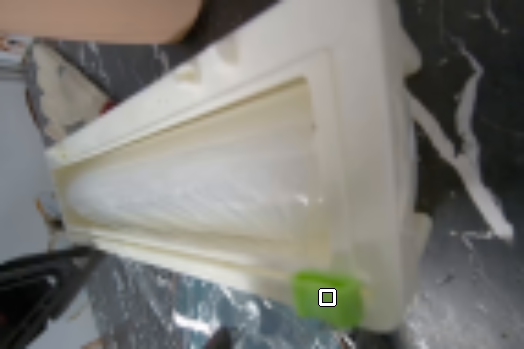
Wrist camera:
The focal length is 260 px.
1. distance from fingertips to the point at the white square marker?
29 mm
